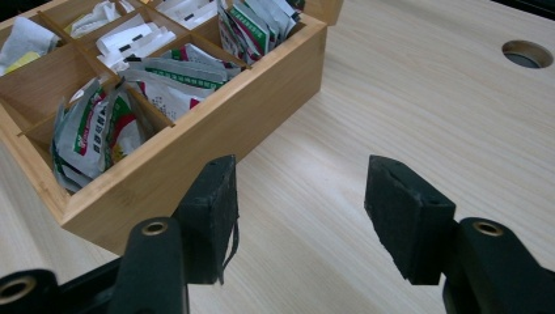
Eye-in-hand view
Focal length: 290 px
Is the spot at pixel x=464, y=30 further back in the scene than the spot at pixel x=182, y=68? Return a boolean.
Answer: True
How far is the spot at pixel x=329, y=126 from where the picture was taken?
Answer: 26.9 centimetres.
Is it the case that the spot at pixel x=236, y=250 is closer to the camera than the spot at pixel x=216, y=183? Return a boolean.
Answer: False
Compute the norm of the vector from the spot at pixel x=236, y=250 to the spot at pixel x=189, y=94.
Answer: Looks like 11.7 centimetres.
What's the as-the-crow-flies distance from the spot at pixel x=119, y=66 to the spot at pixel x=464, y=30?
Answer: It comes to 37.9 centimetres.
